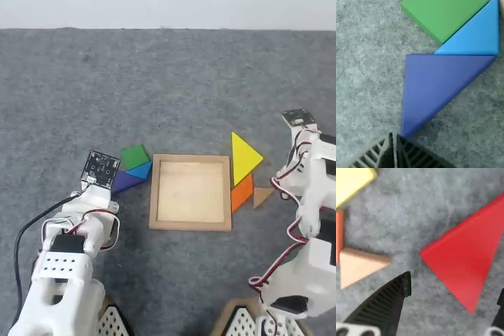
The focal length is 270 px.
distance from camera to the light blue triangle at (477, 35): 14.4 cm
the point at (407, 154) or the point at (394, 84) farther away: the point at (394, 84)
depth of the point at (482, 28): 14.5 cm
